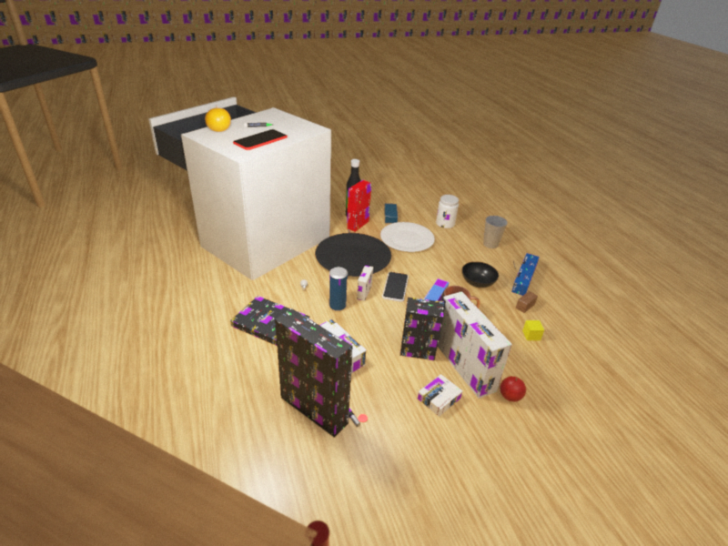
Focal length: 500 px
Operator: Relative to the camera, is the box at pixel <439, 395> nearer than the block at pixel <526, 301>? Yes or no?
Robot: Yes
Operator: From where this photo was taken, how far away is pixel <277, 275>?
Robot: 165 cm
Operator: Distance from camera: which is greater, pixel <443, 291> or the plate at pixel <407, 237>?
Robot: The plate at pixel <407, 237>
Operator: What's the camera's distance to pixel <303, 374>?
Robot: 112 cm
